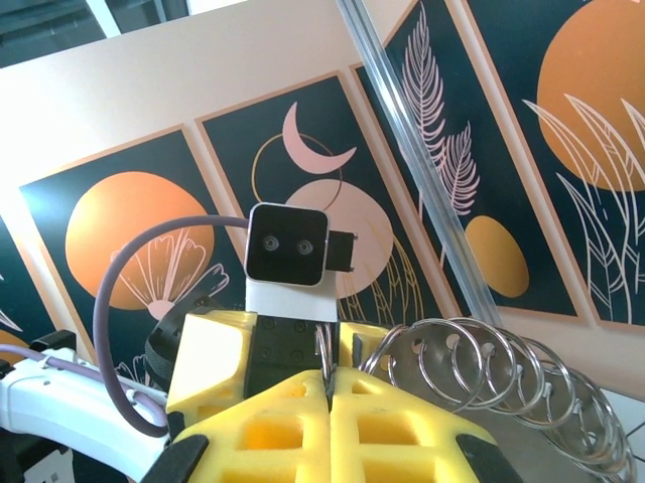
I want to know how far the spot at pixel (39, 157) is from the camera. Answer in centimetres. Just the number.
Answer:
72
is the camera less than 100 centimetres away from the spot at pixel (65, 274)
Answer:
Yes
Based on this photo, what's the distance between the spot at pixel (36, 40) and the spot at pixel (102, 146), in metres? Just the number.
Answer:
2.35
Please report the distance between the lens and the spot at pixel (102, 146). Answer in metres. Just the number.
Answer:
0.74
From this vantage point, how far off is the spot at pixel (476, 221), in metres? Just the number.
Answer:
0.81
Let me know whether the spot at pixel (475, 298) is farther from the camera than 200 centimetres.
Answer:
No
